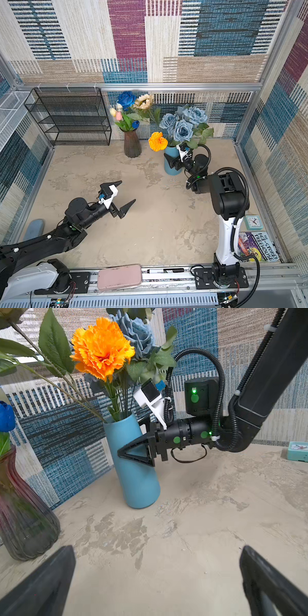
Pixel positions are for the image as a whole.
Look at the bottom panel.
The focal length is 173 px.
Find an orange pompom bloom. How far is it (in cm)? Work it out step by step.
Pixel: (102, 348)
Endpoints: (76, 367), (123, 334)
Span in pixels = √((123 - 76)² + (367 - 334)²) = 57 px
Real span ≈ 9.0 cm
Distance from the camera = focal length · real span / span in pixels = 173 · 9.0 / 57 = 27.3 cm
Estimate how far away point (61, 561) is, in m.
0.081
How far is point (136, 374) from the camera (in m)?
0.318
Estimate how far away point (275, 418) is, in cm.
59.9
